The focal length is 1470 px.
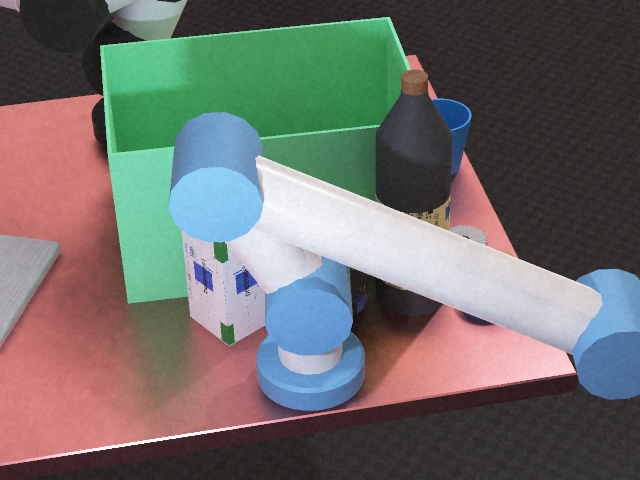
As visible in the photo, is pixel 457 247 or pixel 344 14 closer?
pixel 457 247

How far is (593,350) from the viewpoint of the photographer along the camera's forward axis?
1508 mm

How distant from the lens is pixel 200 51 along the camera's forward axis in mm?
1919

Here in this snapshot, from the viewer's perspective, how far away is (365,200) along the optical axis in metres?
1.53

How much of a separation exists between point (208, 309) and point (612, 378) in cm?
49.4

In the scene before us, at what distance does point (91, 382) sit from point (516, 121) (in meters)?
1.85

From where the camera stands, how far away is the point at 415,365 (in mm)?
1718

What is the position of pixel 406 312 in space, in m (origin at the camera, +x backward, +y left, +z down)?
(-1.787, -0.105, 0.088)

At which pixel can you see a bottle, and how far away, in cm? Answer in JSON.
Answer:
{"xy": [413, 175], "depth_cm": 166.5}

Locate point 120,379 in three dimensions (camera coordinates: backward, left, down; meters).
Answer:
(-1.712, 0.232, 0.162)

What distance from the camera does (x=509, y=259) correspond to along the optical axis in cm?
153.7

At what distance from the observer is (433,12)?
3782mm

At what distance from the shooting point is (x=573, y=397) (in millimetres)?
2628

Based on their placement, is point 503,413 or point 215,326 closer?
point 215,326

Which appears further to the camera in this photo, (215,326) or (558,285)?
(215,326)

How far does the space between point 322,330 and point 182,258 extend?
0.885 feet

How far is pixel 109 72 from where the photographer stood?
191.6 centimetres

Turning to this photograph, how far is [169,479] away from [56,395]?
83.3 cm
